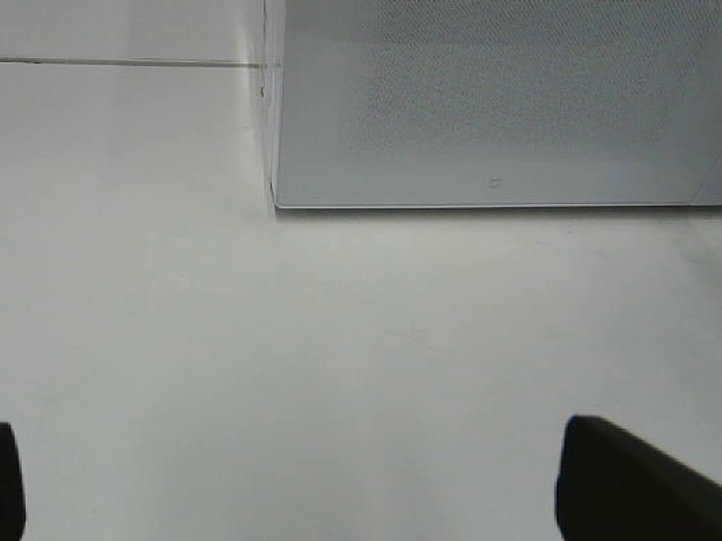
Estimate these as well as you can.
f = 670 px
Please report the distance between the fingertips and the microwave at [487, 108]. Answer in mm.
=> 413 millimeters.
